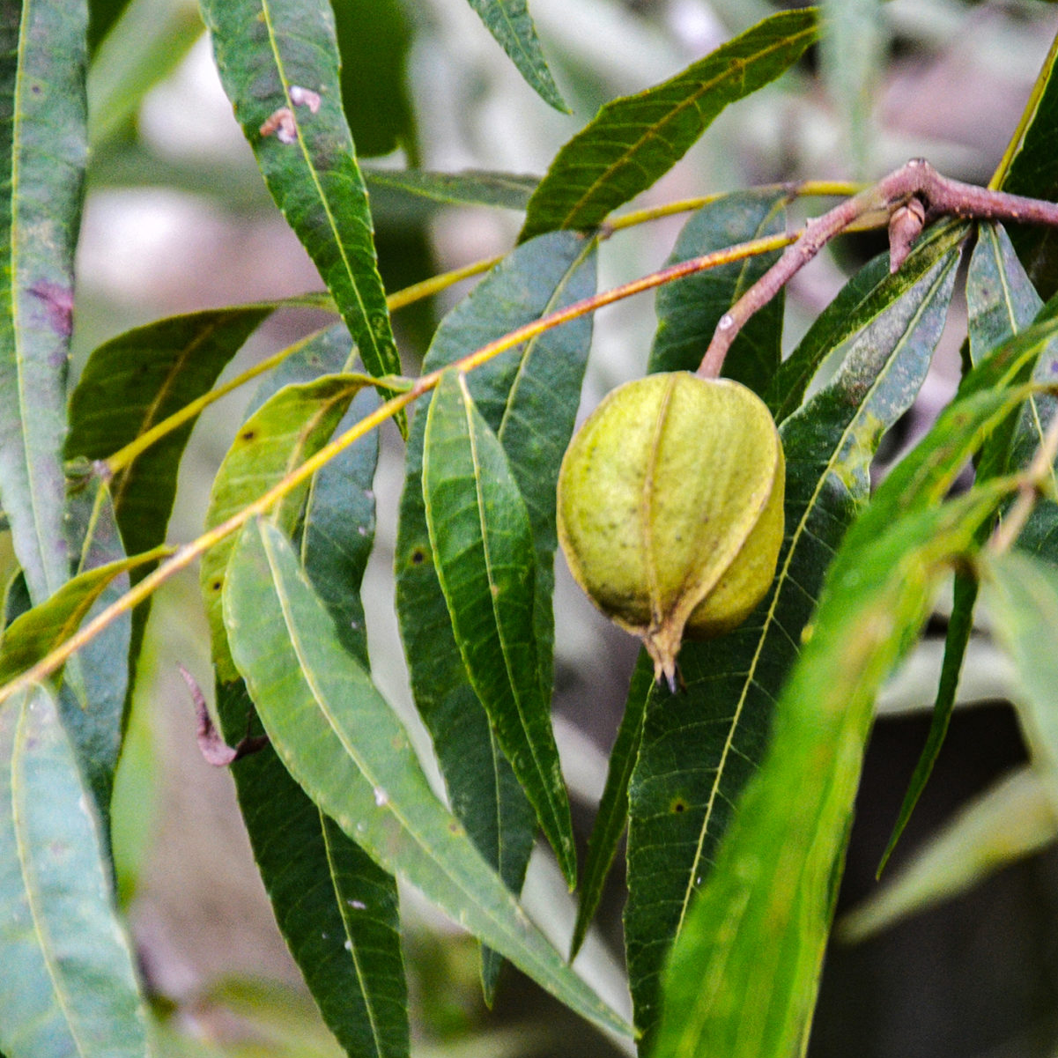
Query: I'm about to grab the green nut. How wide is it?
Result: 2.5 cm.
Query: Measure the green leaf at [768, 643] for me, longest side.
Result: 9.9 cm.
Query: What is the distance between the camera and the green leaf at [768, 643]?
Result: 21.1 cm.
